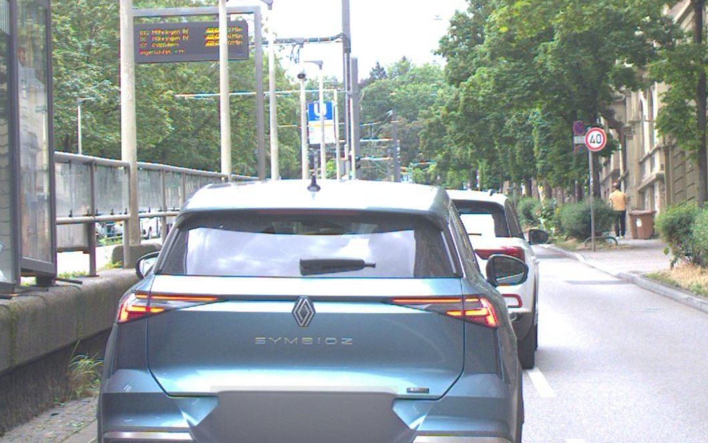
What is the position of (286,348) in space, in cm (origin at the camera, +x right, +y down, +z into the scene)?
(-25, 47, 862)

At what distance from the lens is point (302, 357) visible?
8.58m

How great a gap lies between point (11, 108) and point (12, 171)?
1.81 feet

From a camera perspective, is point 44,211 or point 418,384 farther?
point 44,211

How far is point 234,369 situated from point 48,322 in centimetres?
481

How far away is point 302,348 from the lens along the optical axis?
28.2 feet

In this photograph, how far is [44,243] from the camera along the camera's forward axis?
14009mm

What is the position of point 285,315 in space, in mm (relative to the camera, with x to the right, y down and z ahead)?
(-253, 346, 8550)

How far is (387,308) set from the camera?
8.55 m

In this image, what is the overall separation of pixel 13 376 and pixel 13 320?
291 millimetres

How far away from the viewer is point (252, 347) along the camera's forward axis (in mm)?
8576

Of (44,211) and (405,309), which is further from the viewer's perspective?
(44,211)

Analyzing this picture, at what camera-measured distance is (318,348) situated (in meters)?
8.55

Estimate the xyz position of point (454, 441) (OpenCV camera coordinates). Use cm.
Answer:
(38, 82, 862)

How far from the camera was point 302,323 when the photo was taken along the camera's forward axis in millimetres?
8467

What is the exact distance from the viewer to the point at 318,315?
8523 mm

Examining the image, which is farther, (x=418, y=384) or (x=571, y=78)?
(x=571, y=78)

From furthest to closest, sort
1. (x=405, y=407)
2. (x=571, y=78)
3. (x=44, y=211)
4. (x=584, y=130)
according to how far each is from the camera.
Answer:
(x=584, y=130) > (x=571, y=78) > (x=44, y=211) > (x=405, y=407)

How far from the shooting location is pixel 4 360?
39.1 feet

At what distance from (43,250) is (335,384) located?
5.69 metres

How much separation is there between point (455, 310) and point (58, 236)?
648cm

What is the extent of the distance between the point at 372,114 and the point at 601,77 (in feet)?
59.5

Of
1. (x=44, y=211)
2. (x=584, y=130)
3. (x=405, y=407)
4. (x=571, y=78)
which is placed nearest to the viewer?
(x=405, y=407)
